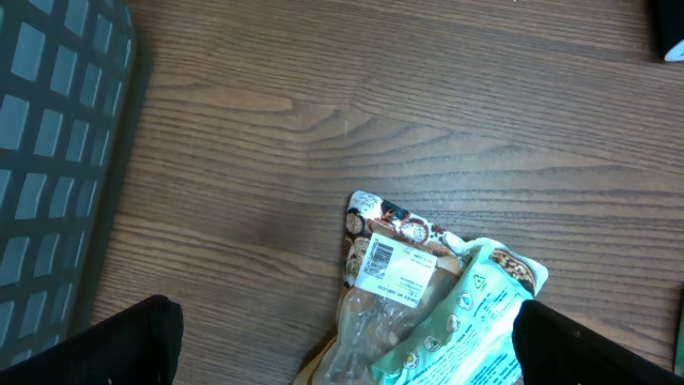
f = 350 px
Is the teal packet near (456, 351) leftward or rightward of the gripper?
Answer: right
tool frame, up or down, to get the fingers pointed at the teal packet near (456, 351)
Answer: down
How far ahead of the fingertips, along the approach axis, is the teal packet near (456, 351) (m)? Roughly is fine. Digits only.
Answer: 0.08
